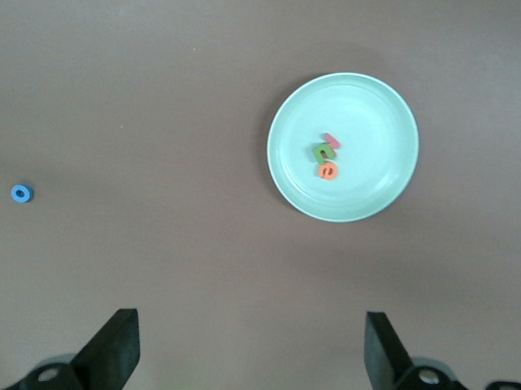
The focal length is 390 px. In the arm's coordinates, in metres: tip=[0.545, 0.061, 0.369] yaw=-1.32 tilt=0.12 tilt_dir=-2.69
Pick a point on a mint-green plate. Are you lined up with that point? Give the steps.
Mint-green plate: at (350, 106)
Spot straight below the gripper: (263, 161)
Gap right in the image ≈ 0.116 m
Gap up in the image ≈ 0.075 m
Image right, in the arm's axes = (cos(yaw), sin(yaw)) = (cos(-1.32), sin(-1.32)) = (0.248, -0.969)
Image up, in the arm's axes = (-sin(yaw), cos(yaw)) = (0.969, 0.248)
Move = gap right · image right + gap up · image up = 0.116 · (0.248, -0.969) + 0.075 · (0.969, 0.248) = (0.101, -0.094) m
Target = tip + move = (0.545, 0.061) + (0.101, -0.094) = (0.646, -0.033) m
Length of the move = √(0.101² + (-0.094)²) = 0.138 m
Lined up (within 0.02 m)? 0.138 ≥ 0.02, so no
